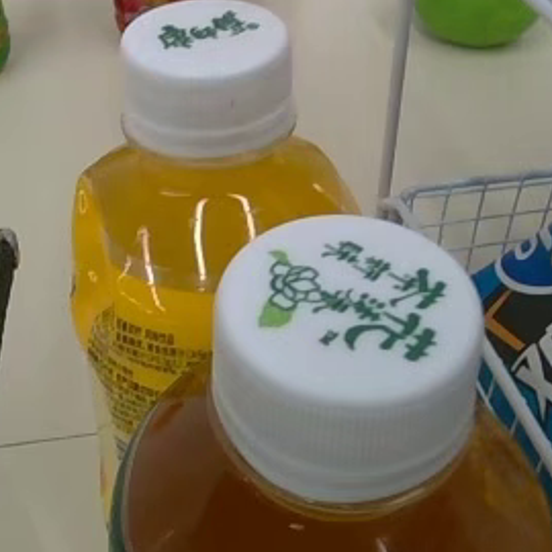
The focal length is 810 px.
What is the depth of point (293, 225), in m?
0.10
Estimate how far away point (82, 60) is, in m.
0.46
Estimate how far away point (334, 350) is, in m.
0.08
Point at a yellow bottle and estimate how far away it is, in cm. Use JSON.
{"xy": [211, 168], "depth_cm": 13.8}
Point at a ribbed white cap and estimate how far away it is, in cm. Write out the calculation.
Position in the image: (348, 319)
Endpoints: (347, 217), (347, 501)
Size in pixels = 501 - 217 = 284 px
Real size ≈ 3.2 cm
Depth = focal length · real size / size in pixels = 810 · 3.2 / 284 = 9.1 cm
